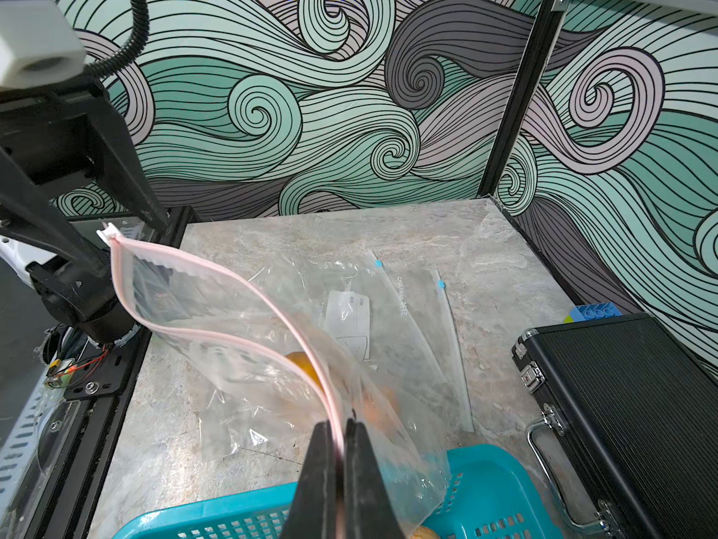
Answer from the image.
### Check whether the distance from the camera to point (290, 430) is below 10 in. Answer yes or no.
no

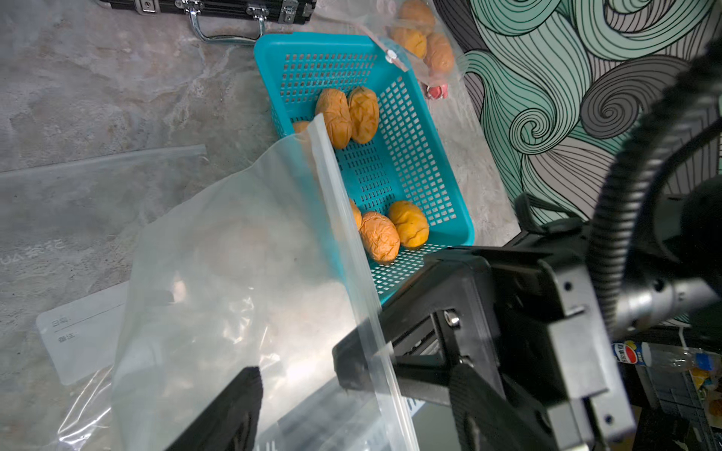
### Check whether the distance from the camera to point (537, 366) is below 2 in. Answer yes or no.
no

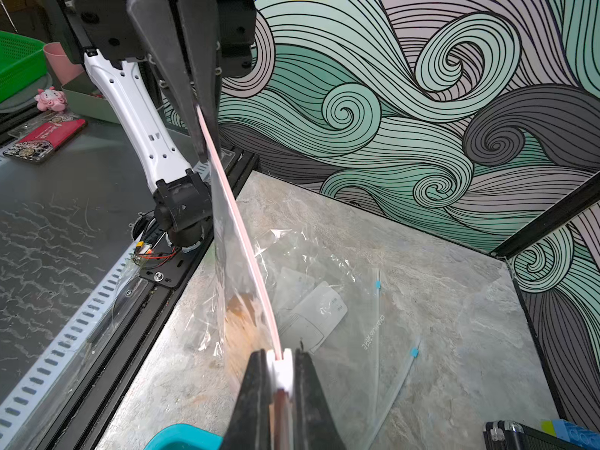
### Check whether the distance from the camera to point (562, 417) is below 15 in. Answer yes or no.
no

